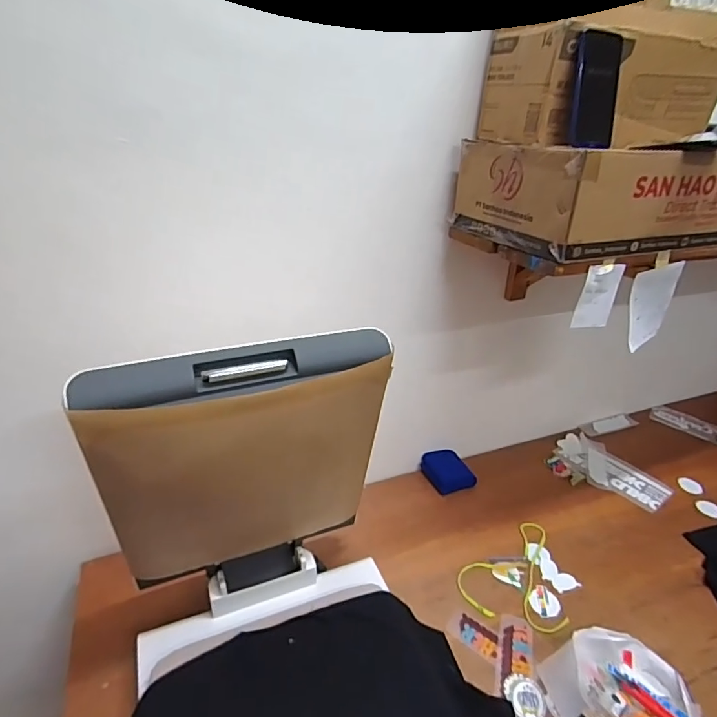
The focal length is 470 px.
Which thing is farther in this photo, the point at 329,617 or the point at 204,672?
the point at 329,617

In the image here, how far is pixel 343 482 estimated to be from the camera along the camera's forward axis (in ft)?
2.725

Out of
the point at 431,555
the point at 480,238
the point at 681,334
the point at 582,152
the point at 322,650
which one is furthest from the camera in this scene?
the point at 681,334

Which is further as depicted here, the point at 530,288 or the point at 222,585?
the point at 530,288

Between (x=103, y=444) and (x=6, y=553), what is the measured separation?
1344 mm

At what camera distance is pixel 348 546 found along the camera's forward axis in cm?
102.9

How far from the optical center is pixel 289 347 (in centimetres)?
63.6

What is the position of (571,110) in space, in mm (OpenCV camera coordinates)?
(317, -369, 705)

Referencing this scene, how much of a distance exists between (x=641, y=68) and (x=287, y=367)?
0.708m

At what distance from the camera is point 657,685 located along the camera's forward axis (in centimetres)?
79.0

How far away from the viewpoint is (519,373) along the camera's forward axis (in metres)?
1.234

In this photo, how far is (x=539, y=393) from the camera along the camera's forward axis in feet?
4.326

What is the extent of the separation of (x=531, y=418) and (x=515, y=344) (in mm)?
291

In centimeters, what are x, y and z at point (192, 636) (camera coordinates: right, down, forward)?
(-26.6, 44.7, 76.1)

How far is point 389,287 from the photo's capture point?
1.077 metres

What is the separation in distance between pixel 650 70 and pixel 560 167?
254mm

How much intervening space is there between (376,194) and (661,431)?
112.4 centimetres

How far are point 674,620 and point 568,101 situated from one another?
95.0 centimetres

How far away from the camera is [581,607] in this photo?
93.2cm

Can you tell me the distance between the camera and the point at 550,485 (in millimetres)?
1220

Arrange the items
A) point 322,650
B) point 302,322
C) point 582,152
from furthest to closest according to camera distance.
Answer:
point 302,322 → point 322,650 → point 582,152

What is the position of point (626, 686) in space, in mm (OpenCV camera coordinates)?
(443, 541, 781)
